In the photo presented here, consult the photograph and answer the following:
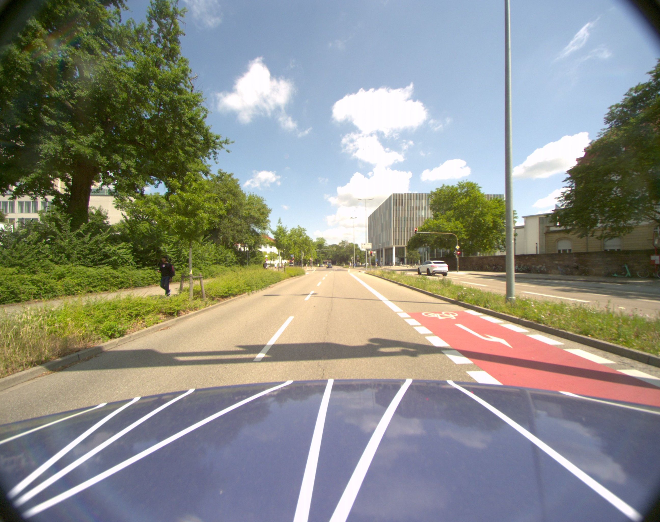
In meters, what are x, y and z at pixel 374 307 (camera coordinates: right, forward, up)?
(1.56, 8.42, -1.57)

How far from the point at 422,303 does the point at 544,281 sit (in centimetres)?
1895

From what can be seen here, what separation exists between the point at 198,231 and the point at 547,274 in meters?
32.7

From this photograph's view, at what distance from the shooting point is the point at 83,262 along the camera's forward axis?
10.7 metres

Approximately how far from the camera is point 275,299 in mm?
10793

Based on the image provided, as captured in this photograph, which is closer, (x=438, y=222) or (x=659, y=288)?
(x=659, y=288)

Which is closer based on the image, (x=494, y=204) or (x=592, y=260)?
(x=592, y=260)

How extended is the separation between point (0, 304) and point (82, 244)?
4.21 m

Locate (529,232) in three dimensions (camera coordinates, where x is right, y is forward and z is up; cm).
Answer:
(5051, 5910, 797)

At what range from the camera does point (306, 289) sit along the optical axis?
1441 cm

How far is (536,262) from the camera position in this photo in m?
26.8

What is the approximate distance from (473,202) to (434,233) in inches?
355

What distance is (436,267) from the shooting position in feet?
78.4

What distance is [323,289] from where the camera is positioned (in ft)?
46.5

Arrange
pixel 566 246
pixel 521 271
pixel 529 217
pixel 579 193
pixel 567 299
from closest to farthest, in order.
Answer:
1. pixel 567 299
2. pixel 579 193
3. pixel 521 271
4. pixel 566 246
5. pixel 529 217

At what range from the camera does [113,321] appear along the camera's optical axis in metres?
5.32

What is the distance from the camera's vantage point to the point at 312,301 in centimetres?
998

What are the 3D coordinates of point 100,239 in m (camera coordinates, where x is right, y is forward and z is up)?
(-11.16, 11.21, 1.17)

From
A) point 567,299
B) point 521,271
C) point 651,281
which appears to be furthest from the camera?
point 521,271

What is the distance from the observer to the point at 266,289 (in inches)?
555

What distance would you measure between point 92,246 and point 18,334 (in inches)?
363

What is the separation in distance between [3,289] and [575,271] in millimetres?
37947

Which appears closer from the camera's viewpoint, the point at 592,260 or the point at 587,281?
the point at 587,281
